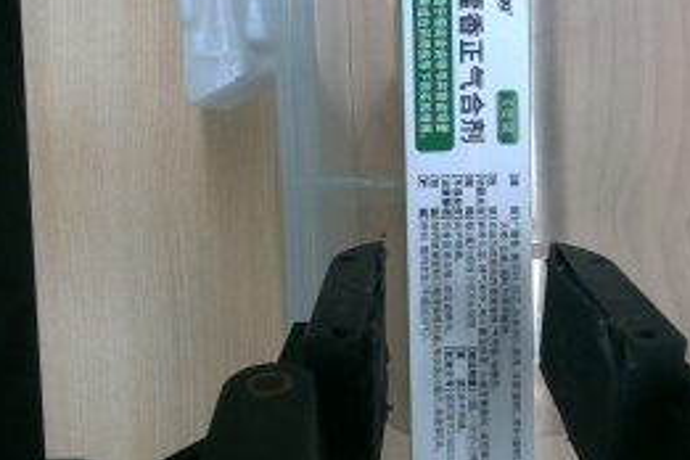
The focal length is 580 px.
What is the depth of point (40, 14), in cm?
21.3
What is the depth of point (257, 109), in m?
0.217
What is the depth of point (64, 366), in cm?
22.0
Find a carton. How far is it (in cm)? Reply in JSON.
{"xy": [466, 265], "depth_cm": 12.5}
